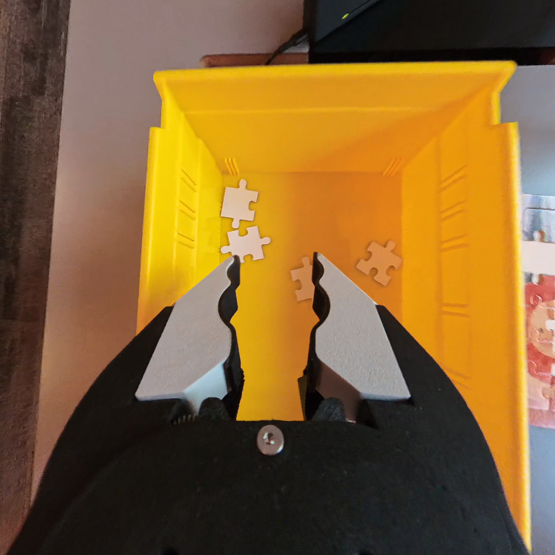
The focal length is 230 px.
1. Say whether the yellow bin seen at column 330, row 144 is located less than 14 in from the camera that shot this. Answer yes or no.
yes
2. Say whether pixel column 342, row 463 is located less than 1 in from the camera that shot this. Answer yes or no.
no
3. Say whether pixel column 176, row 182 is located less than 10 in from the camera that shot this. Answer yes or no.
yes
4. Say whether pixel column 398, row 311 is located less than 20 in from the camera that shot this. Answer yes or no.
yes
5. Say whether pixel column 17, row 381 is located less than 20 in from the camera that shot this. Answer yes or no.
no
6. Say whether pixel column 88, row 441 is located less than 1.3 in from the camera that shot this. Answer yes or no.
no
